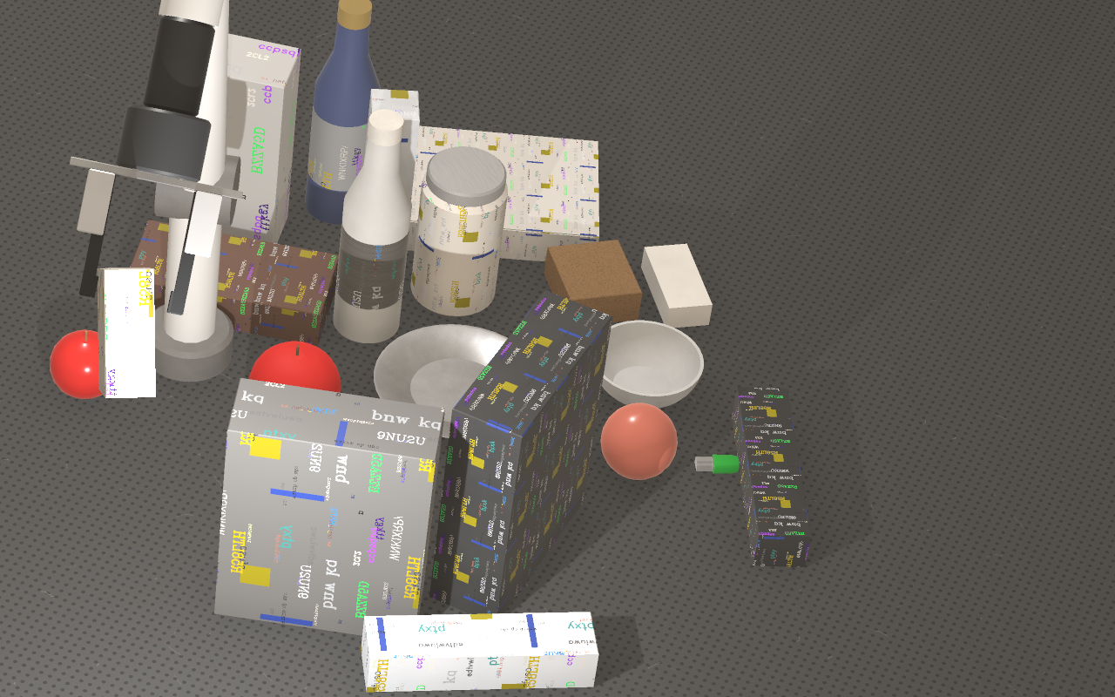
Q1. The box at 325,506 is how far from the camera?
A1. 3.04 meters.

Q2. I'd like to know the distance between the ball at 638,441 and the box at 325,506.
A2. 0.34 meters.

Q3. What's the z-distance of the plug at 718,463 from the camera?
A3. 3.32 meters.

